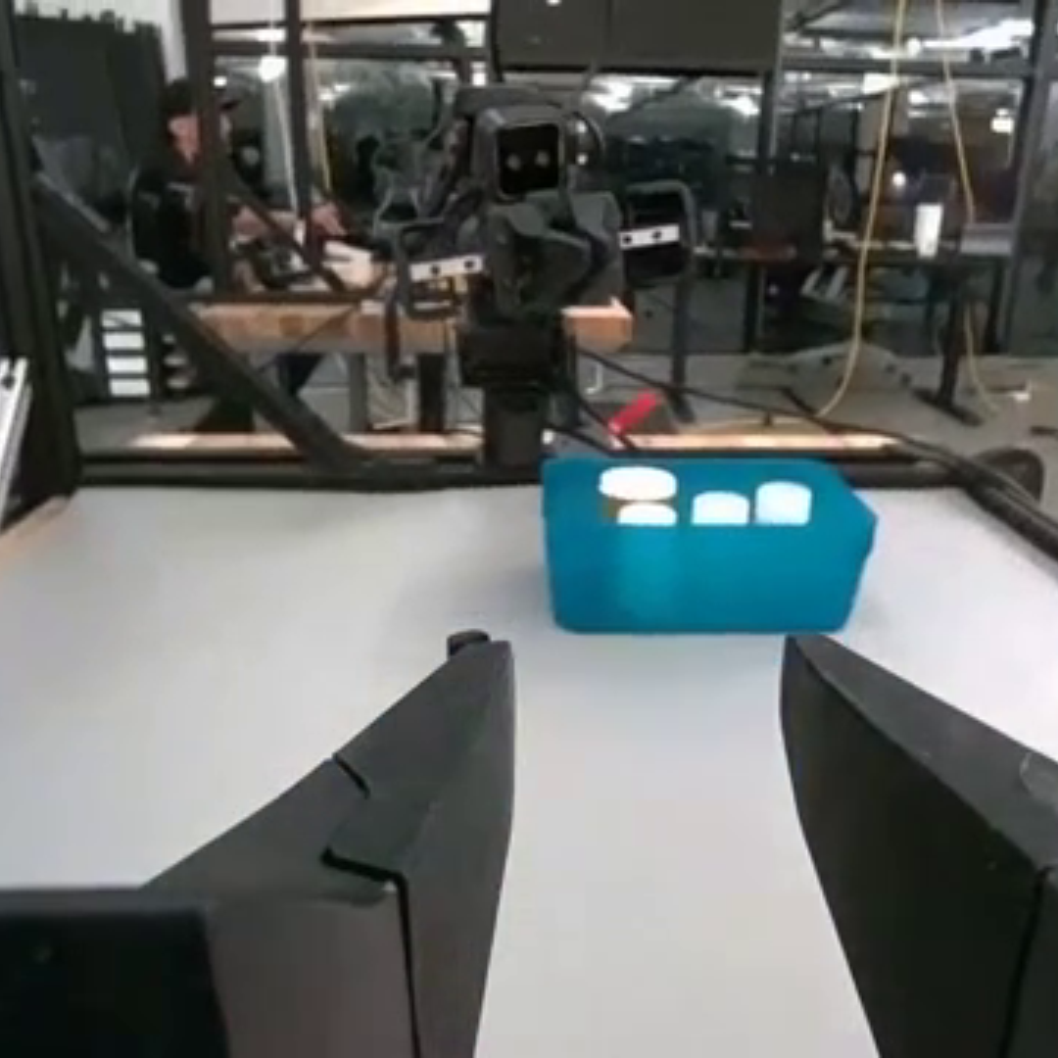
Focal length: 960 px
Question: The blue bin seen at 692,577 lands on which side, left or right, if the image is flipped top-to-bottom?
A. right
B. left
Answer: A.

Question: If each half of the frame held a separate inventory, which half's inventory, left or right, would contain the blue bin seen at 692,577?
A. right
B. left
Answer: A.

